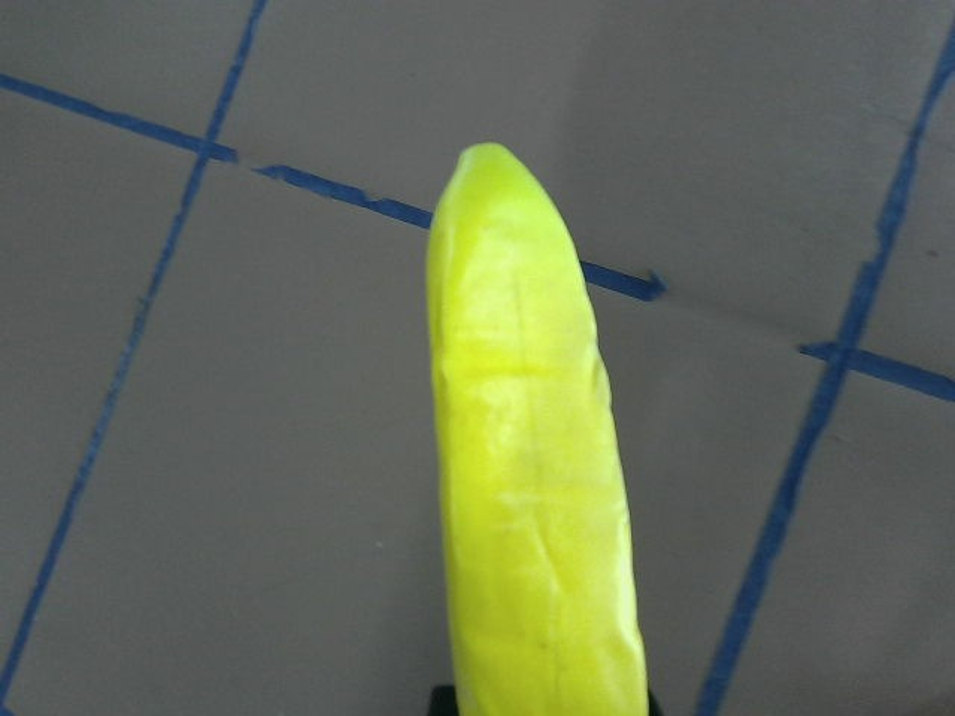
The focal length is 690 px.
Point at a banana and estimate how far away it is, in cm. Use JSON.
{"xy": [534, 515], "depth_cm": 13.6}
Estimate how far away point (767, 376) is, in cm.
33.1
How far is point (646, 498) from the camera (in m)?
0.343
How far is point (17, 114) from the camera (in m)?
0.516
